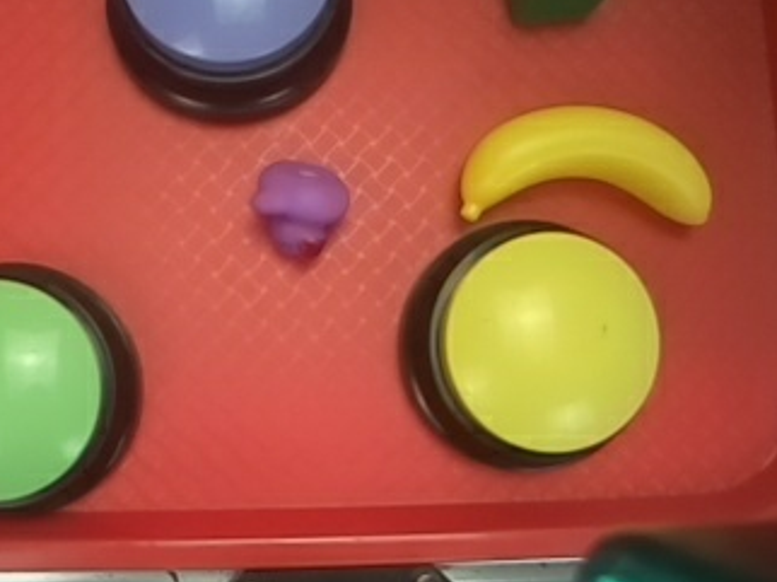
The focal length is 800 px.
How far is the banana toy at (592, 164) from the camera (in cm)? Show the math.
Real size ≈ 8.2 cm
Opposite edges: (467, 162), (703, 167)
Size in the image = sqrt((703 - 467)^2 + (167 - 162)^2) = 236 px
Depth = focal length * real size / size in the image = 800 * 8.2 / 236 = 27.8 cm
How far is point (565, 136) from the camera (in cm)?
26.7
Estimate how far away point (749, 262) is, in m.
0.291
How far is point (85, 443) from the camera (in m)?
0.253
